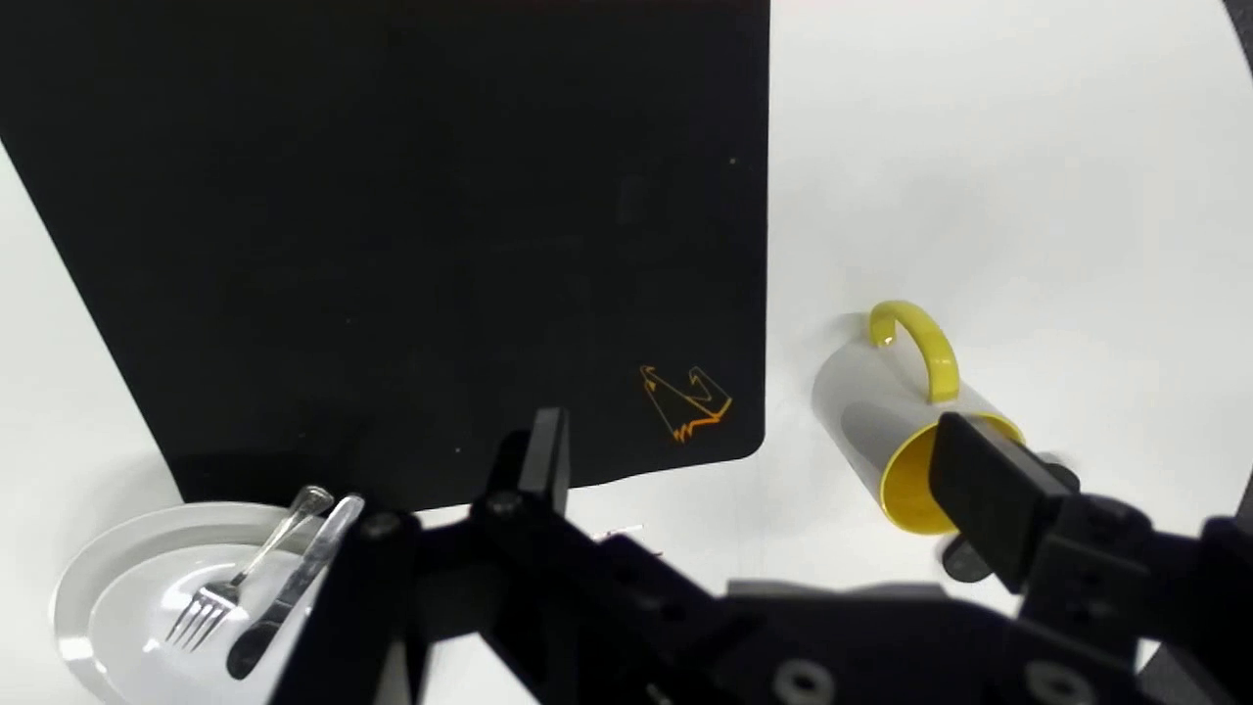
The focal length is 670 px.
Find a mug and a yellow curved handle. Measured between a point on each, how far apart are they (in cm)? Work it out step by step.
Mug: at (881, 407), depth ~ 36.8 cm
Yellow curved handle: at (894, 311), depth ~ 37.6 cm
Difference across the image ~ 5.4 cm
Depth difference = 37.6 - 36.8 = 0.8 cm
Distance = sqrt(difference across the image**2 + depth difference**2) = sqrt(5.4**2 + 0.8**2) = 5.5 cm
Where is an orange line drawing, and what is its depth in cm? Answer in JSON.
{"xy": [685, 409], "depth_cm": 43.1}
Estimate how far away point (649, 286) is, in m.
0.389
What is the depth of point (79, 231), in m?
0.341
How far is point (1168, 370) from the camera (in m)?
0.464
